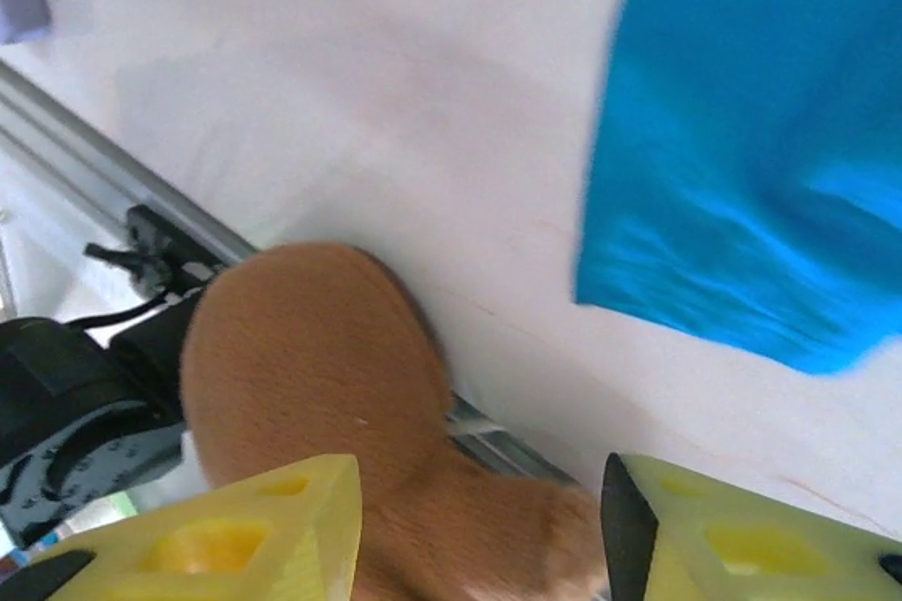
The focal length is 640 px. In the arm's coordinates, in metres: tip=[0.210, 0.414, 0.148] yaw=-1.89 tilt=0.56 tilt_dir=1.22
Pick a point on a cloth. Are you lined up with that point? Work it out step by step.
Cloth: at (792, 189)
Spot straight below the gripper: (704, 219)
Offset right in the picture ≈ 0.022 m
Offset up in the picture ≈ 0.014 m
Picture right, in the arm's axes = (cos(yaw), sin(yaw)) = (cos(-1.89), sin(-1.89)) = (-0.314, -0.949)
Picture up, in the arm's axes = (-sin(yaw), cos(yaw)) = (0.949, -0.314)
Move = offset right * picture right + offset up * picture up = 0.022 * (-0.314, -0.949) + 0.014 * (0.949, -0.314) = (0.006, -0.025) m
Goal = tip + move = (0.210, 0.414) + (0.006, -0.025) = (0.216, 0.389) m
Length of the move = sqrt(0.006^2 + (-0.025)^2) = 0.026 m
Lined up (within 0.02 m)? 0.026 >= 0.02, so no
